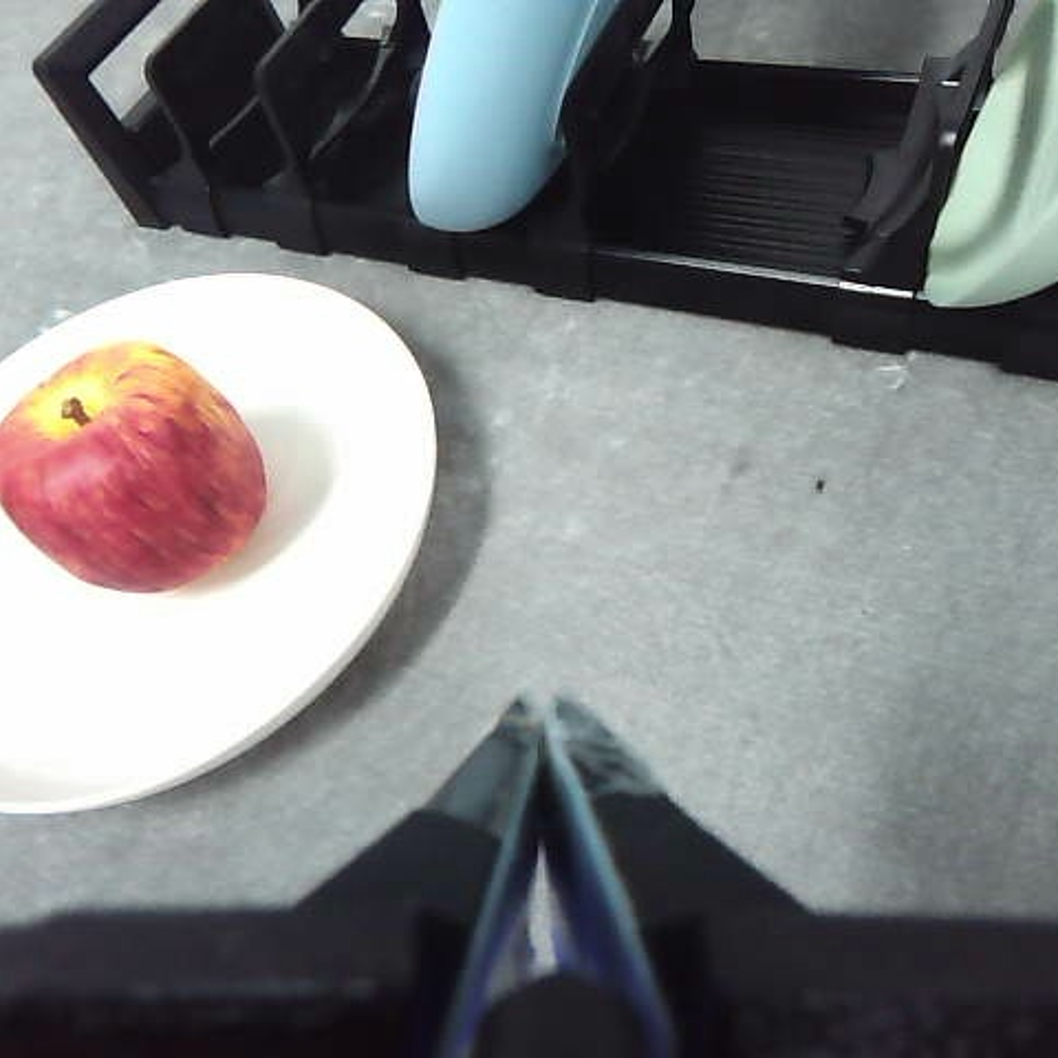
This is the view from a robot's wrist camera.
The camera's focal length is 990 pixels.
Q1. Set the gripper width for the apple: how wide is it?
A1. Maybe 0.07 meters.

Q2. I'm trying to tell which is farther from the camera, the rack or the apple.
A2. Farther: the rack

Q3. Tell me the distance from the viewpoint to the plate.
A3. Somewhere near 0.32 meters.

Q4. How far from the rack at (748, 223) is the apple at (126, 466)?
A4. It's about 0.22 meters.

